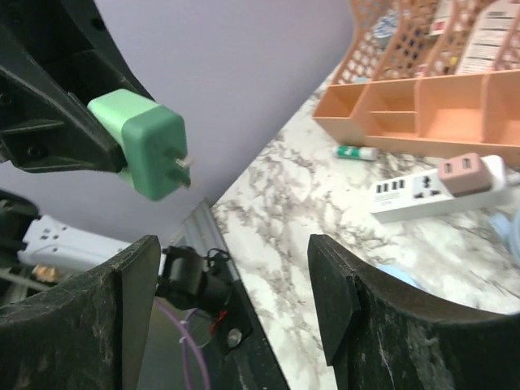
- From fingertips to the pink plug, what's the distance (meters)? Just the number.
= 0.311
